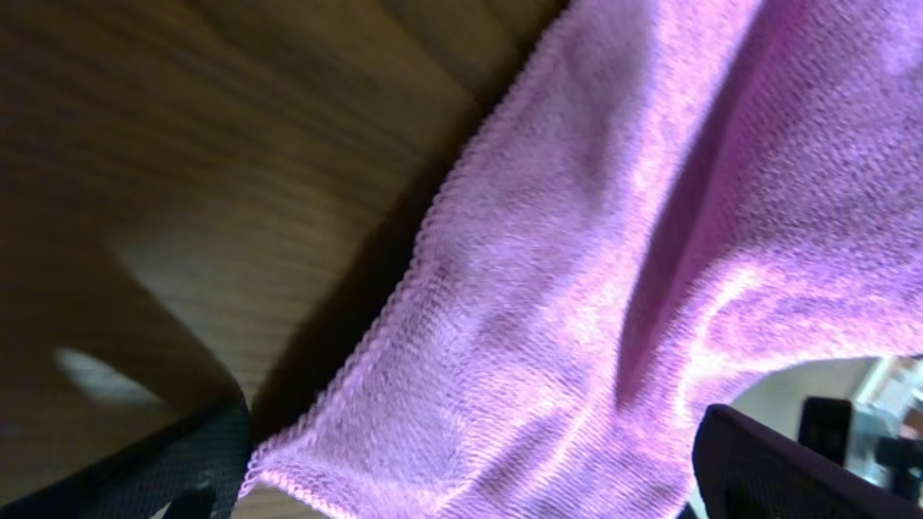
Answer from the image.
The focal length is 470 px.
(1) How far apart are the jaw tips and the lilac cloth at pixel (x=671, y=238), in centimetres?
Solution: 11
